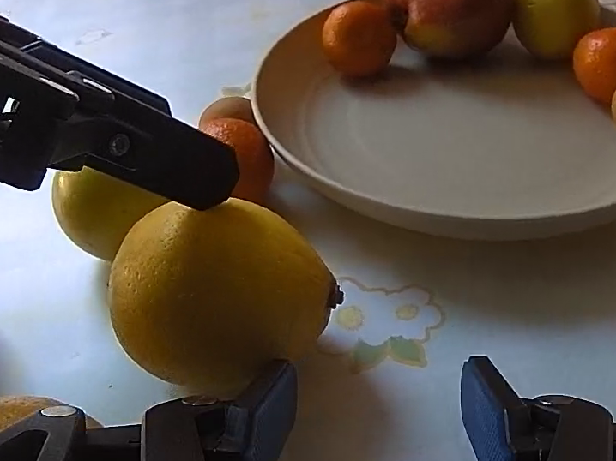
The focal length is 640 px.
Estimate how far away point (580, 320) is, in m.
0.198
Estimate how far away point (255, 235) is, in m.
0.143
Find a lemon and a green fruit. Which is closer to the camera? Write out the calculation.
Lemon: at (221, 293), depth ~ 13.6 cm
Green fruit: at (555, 2), depth ~ 28.6 cm
Compare the depths: 13.6 < 28.6
Closer: lemon
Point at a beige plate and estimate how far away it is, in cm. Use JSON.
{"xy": [498, 150], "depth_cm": 26.0}
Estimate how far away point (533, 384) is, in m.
0.183
